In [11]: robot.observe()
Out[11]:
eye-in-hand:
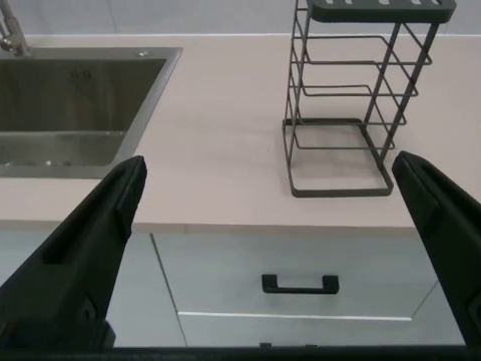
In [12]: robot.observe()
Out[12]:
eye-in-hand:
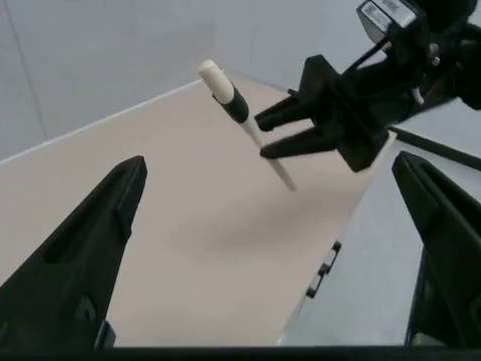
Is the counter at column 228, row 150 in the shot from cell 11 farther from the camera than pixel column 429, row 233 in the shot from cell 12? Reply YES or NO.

YES

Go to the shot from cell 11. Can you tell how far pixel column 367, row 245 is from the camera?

38.2 centimetres

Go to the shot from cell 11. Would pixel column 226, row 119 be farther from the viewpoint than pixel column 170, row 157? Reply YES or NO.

YES

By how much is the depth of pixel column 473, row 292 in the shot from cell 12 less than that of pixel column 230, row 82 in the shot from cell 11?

51.1 centimetres

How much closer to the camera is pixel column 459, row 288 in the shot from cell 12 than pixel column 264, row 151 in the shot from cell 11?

34.7 centimetres

